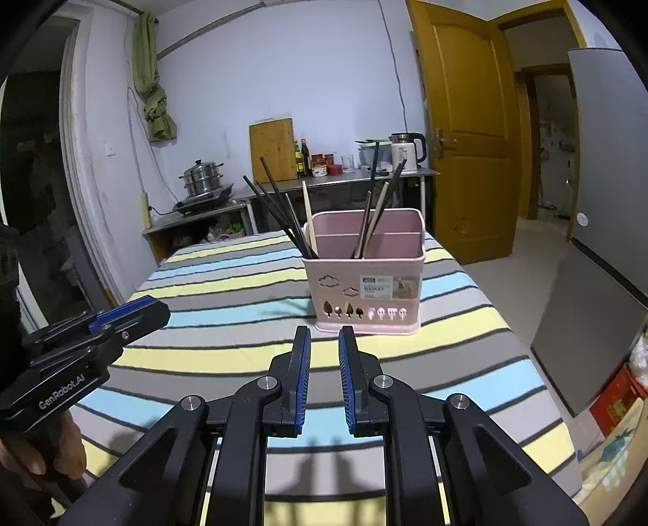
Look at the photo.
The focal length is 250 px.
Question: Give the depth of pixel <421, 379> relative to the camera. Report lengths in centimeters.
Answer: 24.0 cm

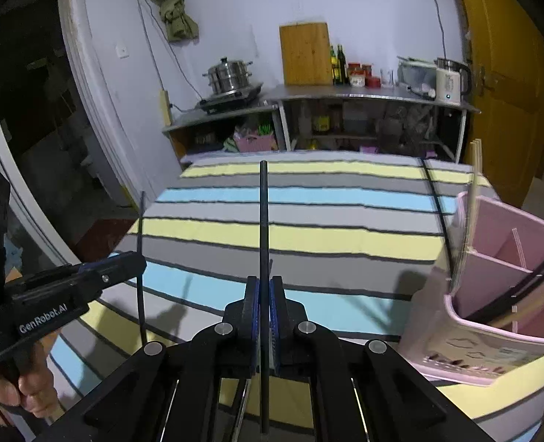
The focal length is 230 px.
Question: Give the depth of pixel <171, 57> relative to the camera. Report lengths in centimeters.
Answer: 112.1 cm

